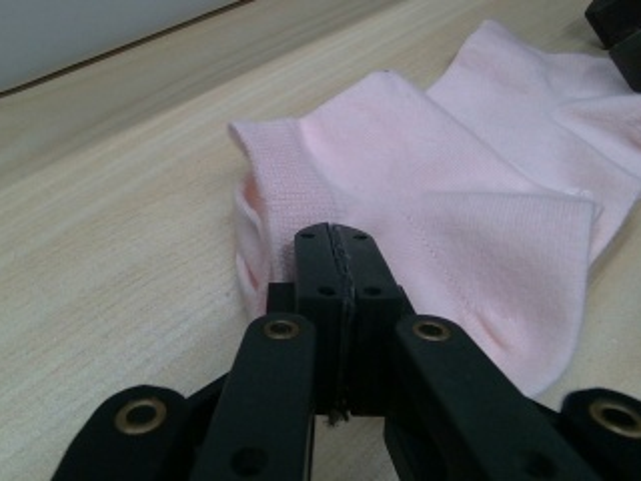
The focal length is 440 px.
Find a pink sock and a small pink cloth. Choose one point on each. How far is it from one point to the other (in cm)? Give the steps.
Pink sock: pixel (373, 165), depth ≈ 12.5 cm
Small pink cloth: pixel (491, 171), depth ≈ 12.4 cm
Difference in the image plane ≈ 3.4 cm
Depth difference = 12.5 - 12.4 = 0.1 cm
Total distance = √(difference in the image plane² + depth difference²) = √(3.4² + 0.1²) = 3.4 cm
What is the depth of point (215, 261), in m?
0.125
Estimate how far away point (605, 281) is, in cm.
12.8
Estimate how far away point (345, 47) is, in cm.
18.8
